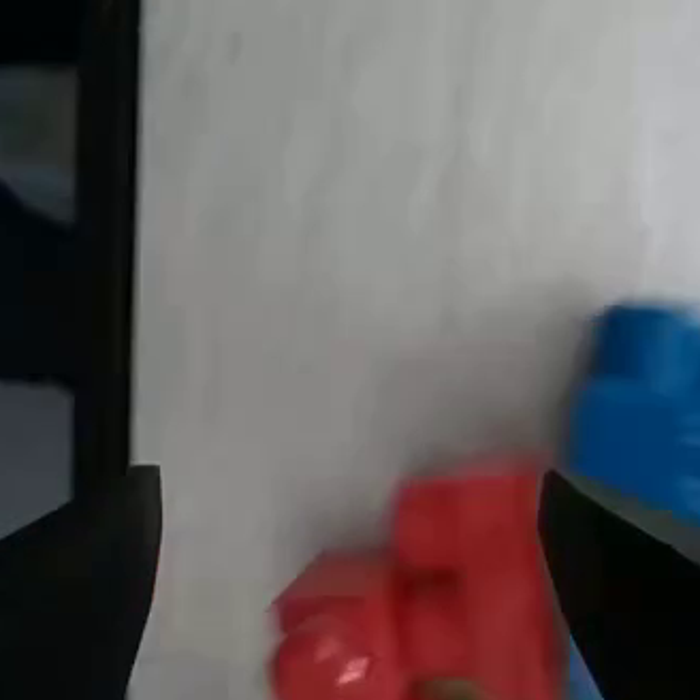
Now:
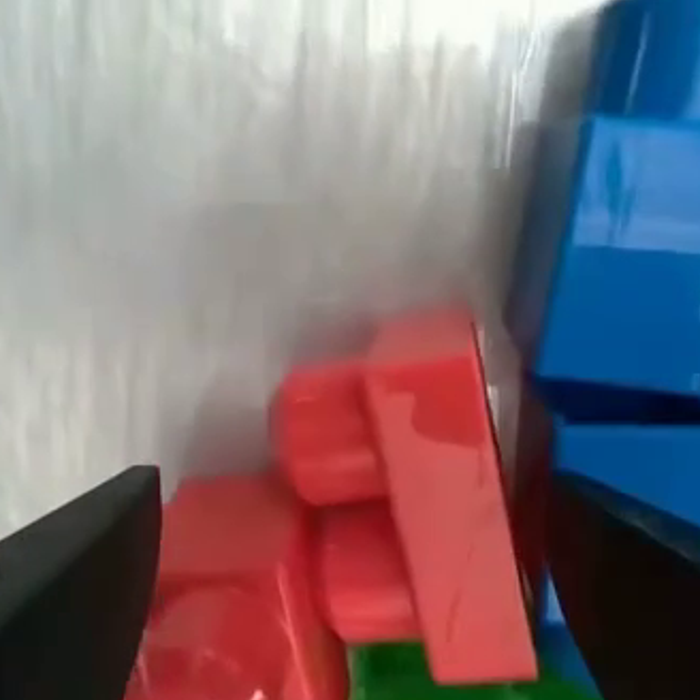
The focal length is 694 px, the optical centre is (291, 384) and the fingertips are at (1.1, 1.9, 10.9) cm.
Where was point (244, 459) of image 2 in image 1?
[366, 540]
